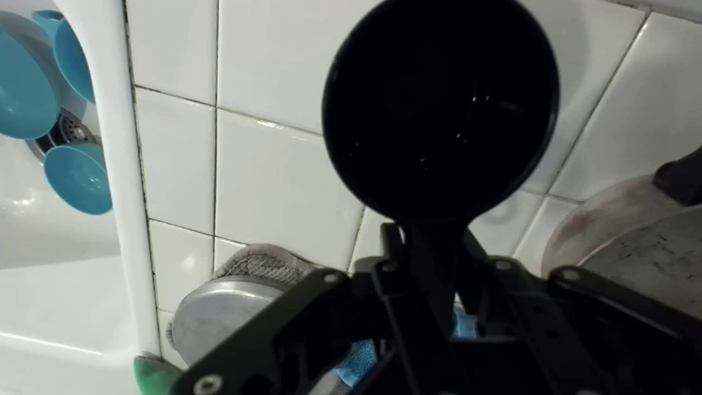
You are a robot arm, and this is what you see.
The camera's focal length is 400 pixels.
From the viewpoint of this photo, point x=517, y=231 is 275mm away.
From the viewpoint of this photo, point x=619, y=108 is 223mm away.
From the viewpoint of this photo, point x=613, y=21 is 201mm away.
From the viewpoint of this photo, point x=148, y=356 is 426mm away.
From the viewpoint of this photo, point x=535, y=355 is 82mm away.
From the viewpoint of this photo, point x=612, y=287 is 115mm away.
